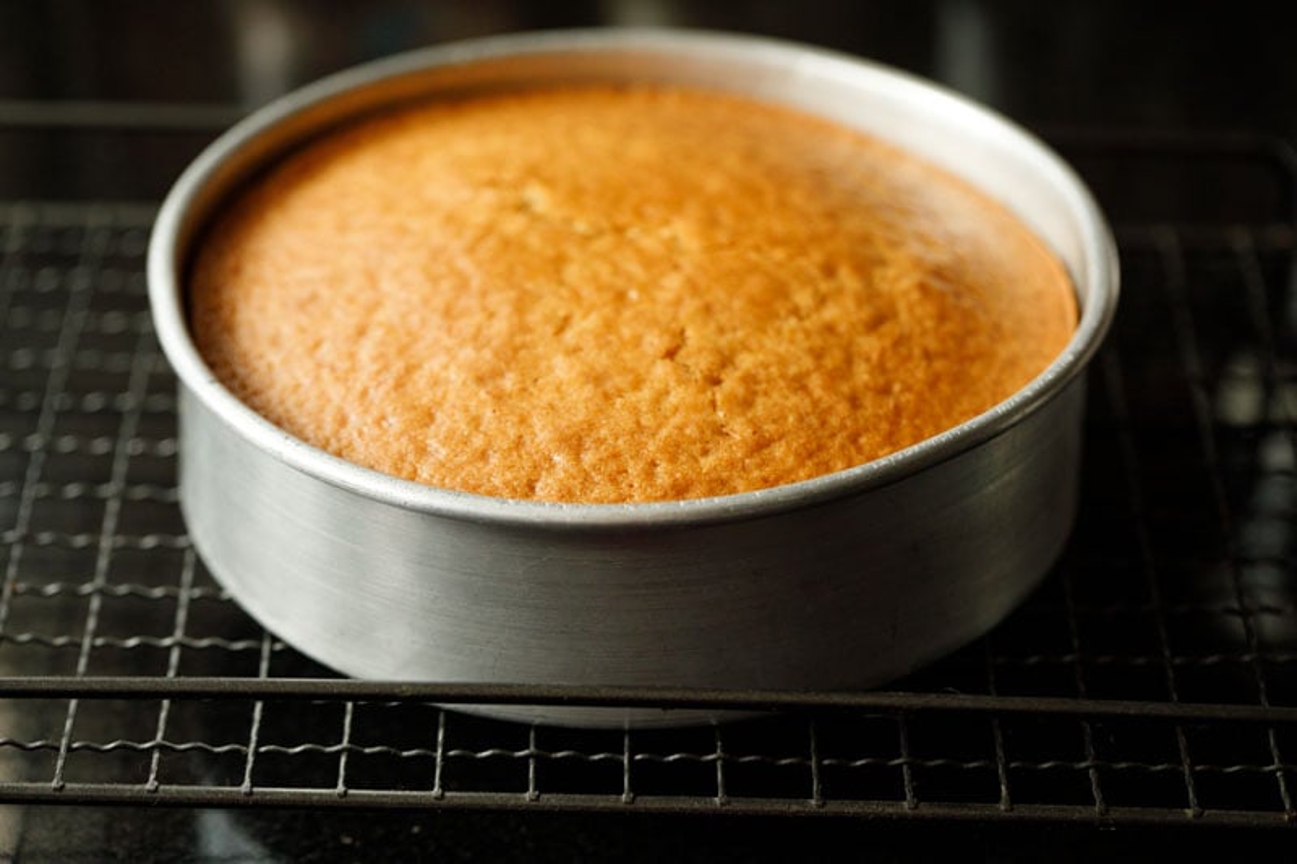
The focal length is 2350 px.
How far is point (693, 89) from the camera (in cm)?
66.5
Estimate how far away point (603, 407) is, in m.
0.52
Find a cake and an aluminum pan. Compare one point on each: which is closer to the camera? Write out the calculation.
Cake: pixel (616, 292), depth ≈ 54.9 cm
Aluminum pan: pixel (642, 563), depth ≈ 47.7 cm
Compare the depths: 47.7 < 54.9
Closer to the camera: aluminum pan
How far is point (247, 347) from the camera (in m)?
0.56
